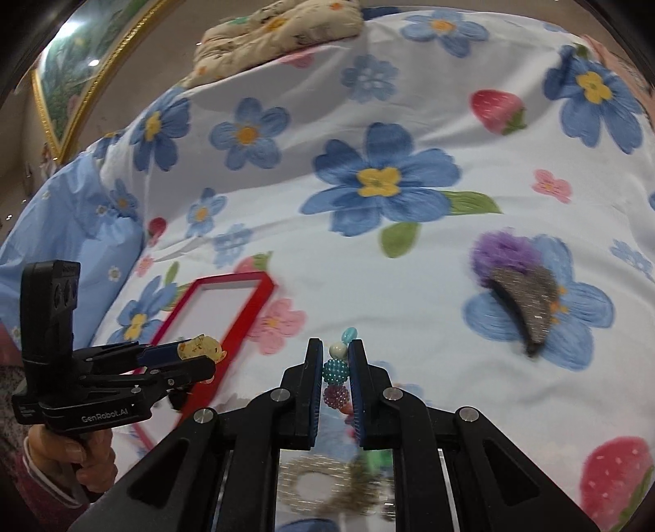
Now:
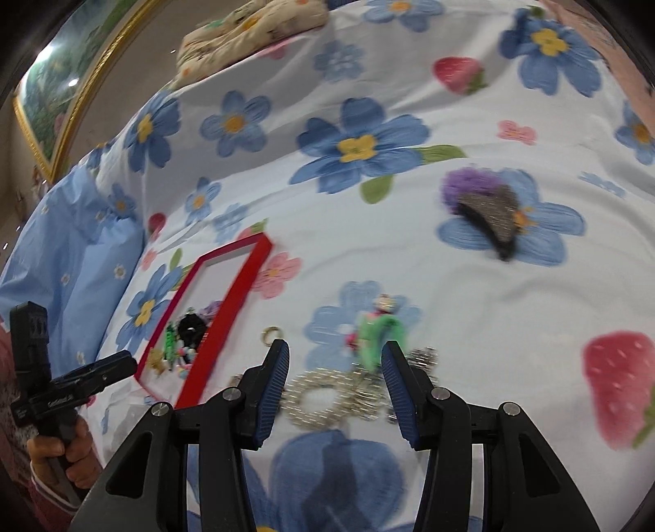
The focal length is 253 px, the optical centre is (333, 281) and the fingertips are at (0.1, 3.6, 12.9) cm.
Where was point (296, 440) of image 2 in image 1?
[290, 524]
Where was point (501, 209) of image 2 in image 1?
[536, 296]
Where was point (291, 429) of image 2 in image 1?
[286, 510]
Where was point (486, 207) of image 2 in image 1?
[521, 292]
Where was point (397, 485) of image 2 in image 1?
out of view
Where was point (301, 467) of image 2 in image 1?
out of view
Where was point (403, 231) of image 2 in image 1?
[424, 302]
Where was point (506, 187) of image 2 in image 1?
[543, 264]
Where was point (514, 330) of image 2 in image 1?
[526, 440]
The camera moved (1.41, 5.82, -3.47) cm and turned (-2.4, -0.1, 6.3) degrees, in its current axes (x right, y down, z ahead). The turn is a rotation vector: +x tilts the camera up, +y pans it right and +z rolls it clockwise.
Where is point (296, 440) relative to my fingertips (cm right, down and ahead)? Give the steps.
In image 1: (290, 524)
Lens distortion: too large to triangulate
Depth ≈ 15.8 cm
Right of the camera ≈ -2.7 cm
Down from the camera ≈ 11.7 cm
From the fingertips = (right, down, depth) - fingertips = (-2.7, 11.7, 15.8) - (0.1, 3.6, 12.9) = (-2.8, 8.1, 2.9) cm
Would the fingertips close on that exact spot? no
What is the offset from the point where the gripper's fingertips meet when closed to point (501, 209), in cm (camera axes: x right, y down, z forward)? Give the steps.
In image 1: (536, 296)
Lens distortion: too large to triangulate
Depth ≈ 19.8 cm
Right of the camera ≈ 16.3 cm
Down from the camera ≈ -6.9 cm
From the fingertips = (right, down, depth) - fingertips = (16.3, -6.9, 19.8) - (0.1, 3.6, 12.9) = (16.2, -10.5, 6.9) cm
Would the fingertips close on that exact spot? no
